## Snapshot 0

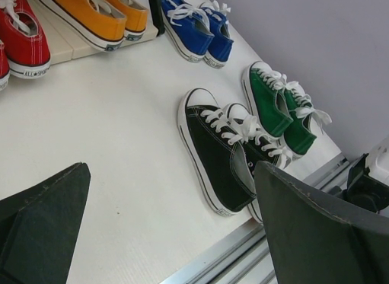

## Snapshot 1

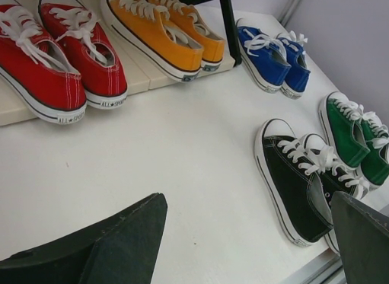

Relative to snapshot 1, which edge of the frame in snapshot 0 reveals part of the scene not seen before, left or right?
right
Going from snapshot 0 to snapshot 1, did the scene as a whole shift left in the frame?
no
